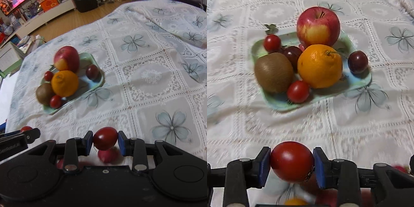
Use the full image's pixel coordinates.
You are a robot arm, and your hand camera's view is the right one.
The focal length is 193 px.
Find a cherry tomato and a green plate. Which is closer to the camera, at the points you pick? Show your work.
Cherry tomato: pixel (291, 161), depth ~ 13.1 cm
Green plate: pixel (365, 79), depth ~ 31.8 cm
Depths: 13.1 < 31.8
Answer: cherry tomato
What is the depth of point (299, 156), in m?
0.134
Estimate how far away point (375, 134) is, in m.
0.266
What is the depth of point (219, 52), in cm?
33.5
